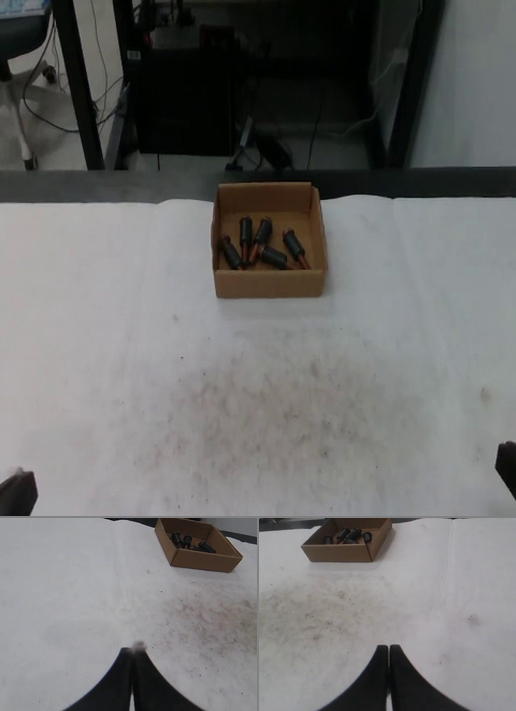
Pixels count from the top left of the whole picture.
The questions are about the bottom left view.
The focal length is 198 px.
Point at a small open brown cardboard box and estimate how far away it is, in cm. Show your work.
Position in the image: (200, 560)
Edge pixels: (157, 539), (235, 548)
Apparent span = √((235 − 157)² + (548 − 539)²) = 79 px
Real span ≈ 17.7 cm
Distance = focal length × real span ÷ apparent span = 198 × 17.7 ÷ 79 = 44.4 cm
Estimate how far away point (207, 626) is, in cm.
31.2
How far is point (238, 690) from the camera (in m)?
0.25
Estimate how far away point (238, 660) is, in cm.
28.1
